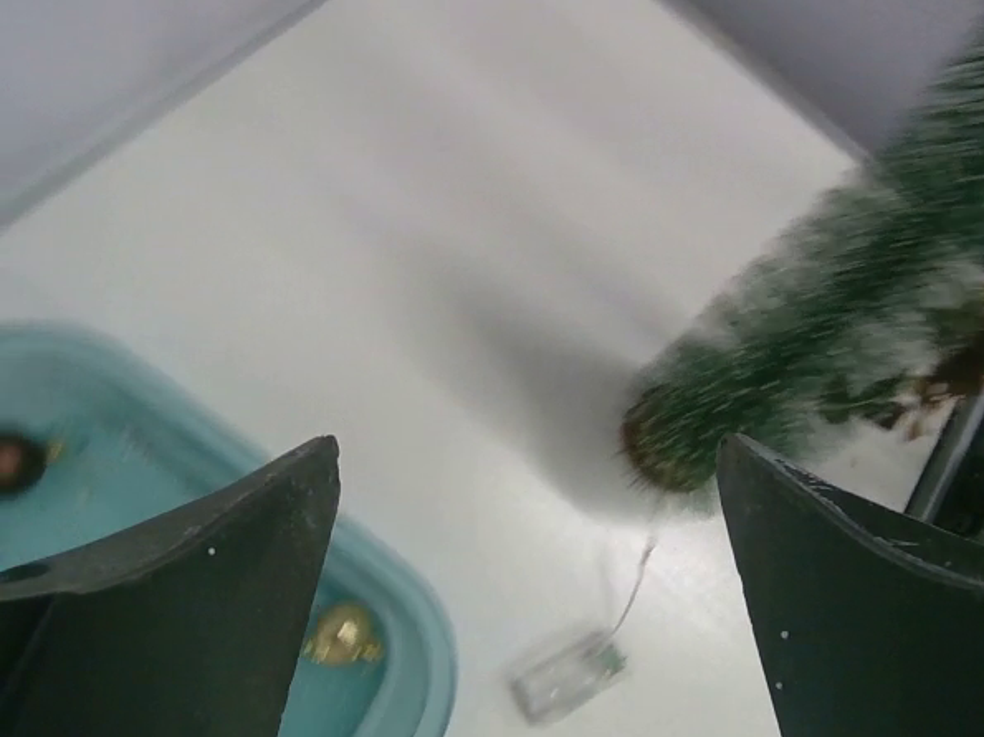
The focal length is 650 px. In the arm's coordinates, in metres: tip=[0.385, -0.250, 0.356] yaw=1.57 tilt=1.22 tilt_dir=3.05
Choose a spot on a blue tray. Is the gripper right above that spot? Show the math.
Blue tray: at (144, 450)
Where the gripper would land: (423, 544)
Offset right in the picture ≈ -0.194 m
Offset up in the picture ≈ 0.062 m
Picture right, in the arm's axes = (cos(yaw), sin(yaw)) = (cos(1.57), sin(1.57)) = (0.001, 1.000)
Picture up, in the arm's axes = (-sin(yaw), cos(yaw)) = (-1.000, 0.001)
Move = offset right × picture right + offset up × picture up = -0.194 × (0.001, 1.000) + 0.062 × (-1.000, 0.001) = (-0.062, -0.194) m
New position = tip + move = (0.385, -0.250) + (-0.062, -0.194) = (0.323, -0.444) m
Length of the move = √((-0.062)² + (-0.194)²) = 0.204 m
Lined up (within 0.02 m)? 0.204 ≥ 0.02, so no
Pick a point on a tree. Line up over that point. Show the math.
Tree: at (953, 205)
Where the gripper would land: (423, 544)
Offset right in the picture ≈ 0.197 m
Offset up in the picture ≈ 0.121 m
Picture right, in the arm's axes = (cos(yaw), sin(yaw)) = (cos(1.57), sin(1.57)) = (0.001, 1.000)
Picture up, in the arm's axes = (-sin(yaw), cos(yaw)) = (-1.000, 0.001)
Move = offset right × picture right + offset up × picture up = 0.197 × (0.001, 1.000) + 0.121 × (-1.000, 0.001) = (-0.121, 0.197) m
New position = tip + move = (0.385, -0.250) + (-0.121, 0.197) = (0.264, -0.053) m
Length of the move = √((-0.121)² + 0.197²) = 0.231 m
Lined up before the move (within 0.02 m)? 0.231 ≥ 0.02, so no
